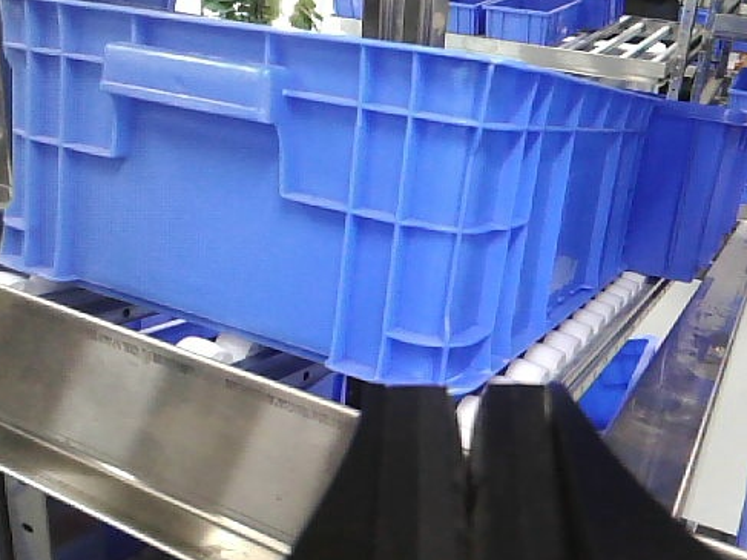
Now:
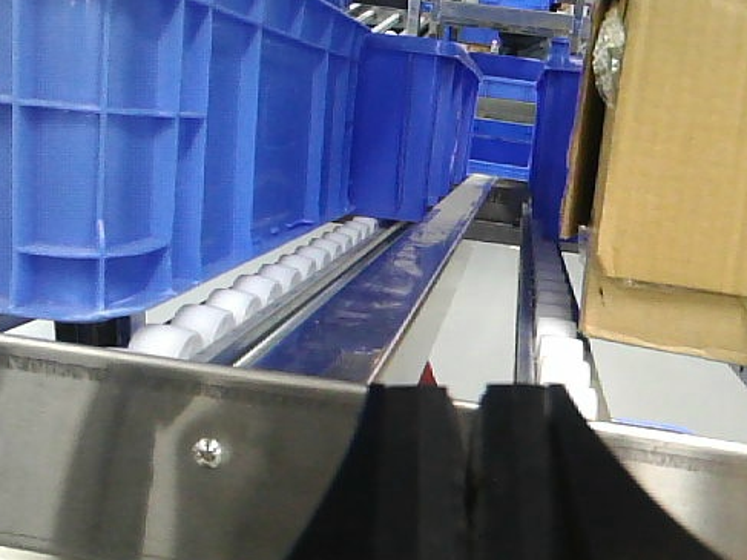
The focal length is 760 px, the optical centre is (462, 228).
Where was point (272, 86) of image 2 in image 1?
[574, 175]
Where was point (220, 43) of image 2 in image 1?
[542, 154]
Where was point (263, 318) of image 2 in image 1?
hidden
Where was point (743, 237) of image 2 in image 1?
out of view
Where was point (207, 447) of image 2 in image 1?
hidden
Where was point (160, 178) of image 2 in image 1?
[490, 278]
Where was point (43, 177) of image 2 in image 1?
[409, 279]
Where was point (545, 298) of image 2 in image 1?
out of view
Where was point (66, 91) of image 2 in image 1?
[433, 214]
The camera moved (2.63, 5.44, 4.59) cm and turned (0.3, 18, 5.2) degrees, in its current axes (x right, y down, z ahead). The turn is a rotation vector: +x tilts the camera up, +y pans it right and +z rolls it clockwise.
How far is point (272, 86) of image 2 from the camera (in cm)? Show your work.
Same point in image 1: (574, 175)
Lens distortion: small
With the camera's turn undone = (574, 175) rotated by (-0.3, -18, -5.2) degrees = (328, 180)
Disparity in y = 180 - 86 = 94 px
Pixels from centre = 180 - 228 = -48 px
Depth = (focal length · move down - pixels from centre · move ahead) / disparity = (760 · 5.44 - (-48) · 4.59) / 94 = (4134.4 - (-220.32)) / 94 = 4354.72 / 94 = 46.3 cm
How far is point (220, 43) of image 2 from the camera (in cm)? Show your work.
Same point in image 1: (542, 154)
Lens distortion: small
With the camera's turn undone = (542, 154) rotated by (-0.3, -18, -5.2) degrees = (294, 161)
Disparity in y = 161 - 43 = 118 px
Pixels from centre = 161 - 228 = -67 px
Depth = (focal length · move down - pixels from centre · move ahead) / disparity = (760 · 5.44 - (-67) · 4.59) / 118 = (4134.4 - (-307.53)) / 118 = 4441.93 / 118 = 37.6 cm
